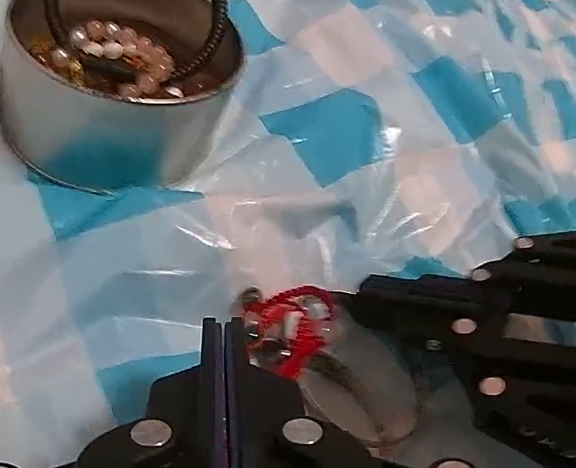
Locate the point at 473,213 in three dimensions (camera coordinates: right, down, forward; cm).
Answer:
(10.1, -1.0, 25.4)

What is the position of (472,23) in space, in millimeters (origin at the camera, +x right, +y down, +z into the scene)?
(142, -152, 327)

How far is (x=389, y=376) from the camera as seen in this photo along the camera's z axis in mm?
186

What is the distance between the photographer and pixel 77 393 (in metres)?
0.138

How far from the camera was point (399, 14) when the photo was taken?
12.46 inches

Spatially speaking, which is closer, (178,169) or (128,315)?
(128,315)

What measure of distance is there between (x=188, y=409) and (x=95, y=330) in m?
0.079

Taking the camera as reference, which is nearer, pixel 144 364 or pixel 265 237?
pixel 144 364

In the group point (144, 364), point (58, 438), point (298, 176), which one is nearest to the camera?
point (58, 438)

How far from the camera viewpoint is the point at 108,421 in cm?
13.5

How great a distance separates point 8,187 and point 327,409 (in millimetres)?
140

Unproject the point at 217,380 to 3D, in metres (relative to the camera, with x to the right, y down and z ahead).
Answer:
(-0.014, 0.031, 0.100)

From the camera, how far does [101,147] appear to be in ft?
0.530

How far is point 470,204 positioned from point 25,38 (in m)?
0.230

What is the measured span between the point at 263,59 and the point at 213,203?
0.407 ft

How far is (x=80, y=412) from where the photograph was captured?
134 millimetres

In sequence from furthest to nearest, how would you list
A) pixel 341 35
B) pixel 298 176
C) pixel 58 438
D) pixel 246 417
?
pixel 341 35 > pixel 298 176 > pixel 58 438 > pixel 246 417

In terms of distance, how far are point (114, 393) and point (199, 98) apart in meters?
0.102

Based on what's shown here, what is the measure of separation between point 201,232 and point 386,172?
10.5 cm

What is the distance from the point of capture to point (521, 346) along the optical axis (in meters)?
0.148

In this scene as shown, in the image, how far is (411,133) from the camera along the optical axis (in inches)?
9.92

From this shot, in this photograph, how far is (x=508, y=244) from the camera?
241mm
